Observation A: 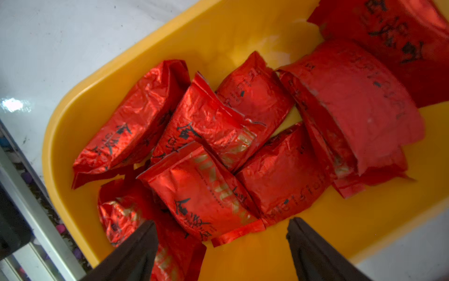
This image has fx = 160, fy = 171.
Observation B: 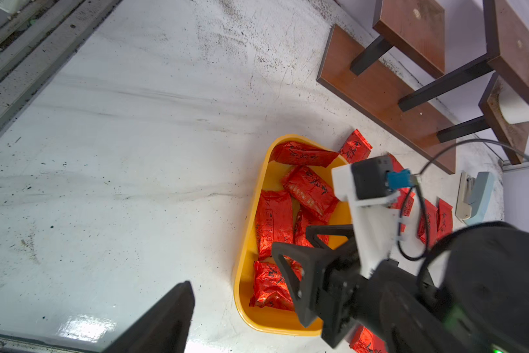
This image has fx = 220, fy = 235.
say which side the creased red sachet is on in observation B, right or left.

right

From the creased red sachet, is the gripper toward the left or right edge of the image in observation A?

right

